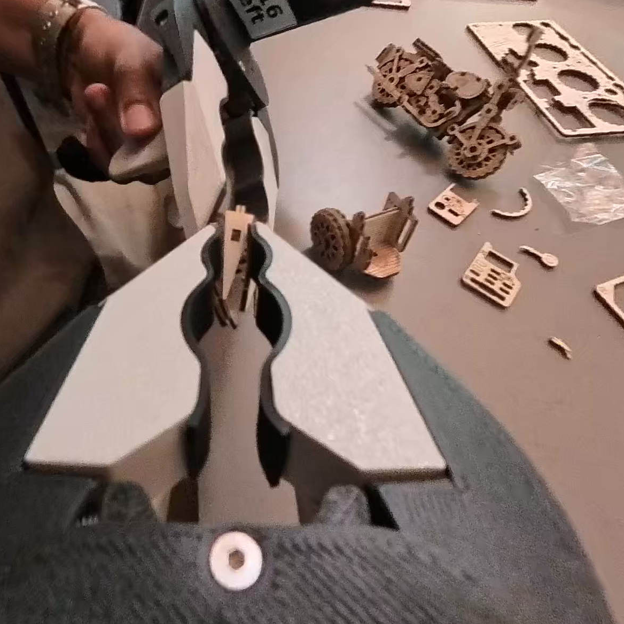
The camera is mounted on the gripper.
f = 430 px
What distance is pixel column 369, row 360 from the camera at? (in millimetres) 87
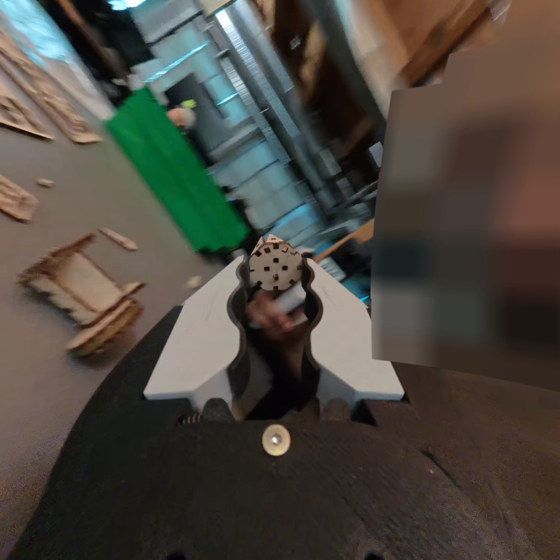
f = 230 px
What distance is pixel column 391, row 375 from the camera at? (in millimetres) 68
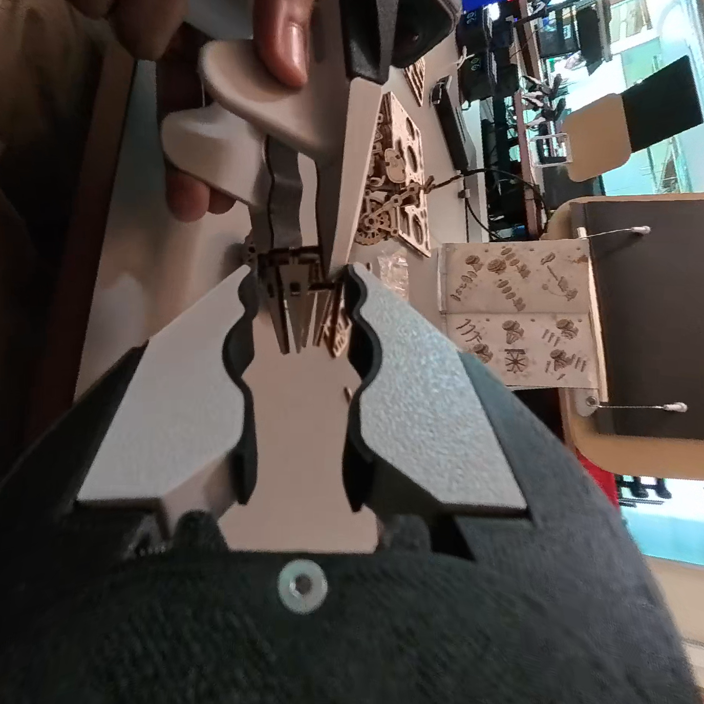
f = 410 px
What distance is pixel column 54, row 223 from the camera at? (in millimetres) 227
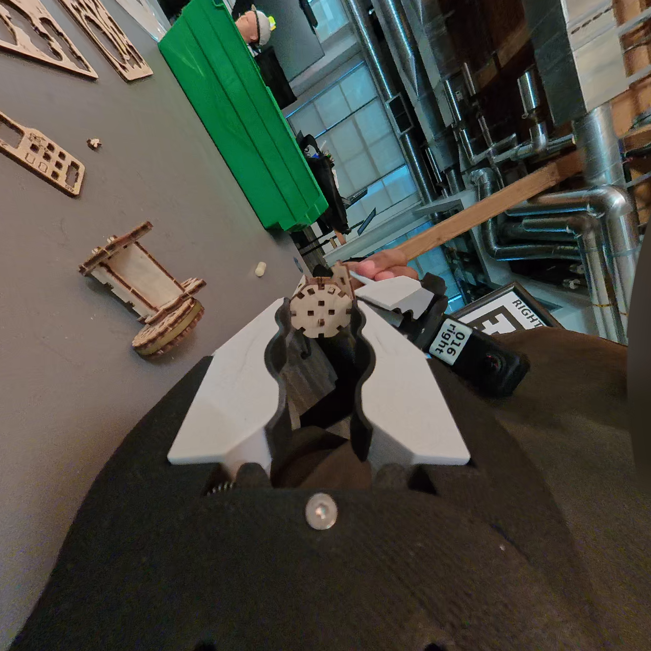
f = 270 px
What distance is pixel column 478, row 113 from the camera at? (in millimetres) 3543
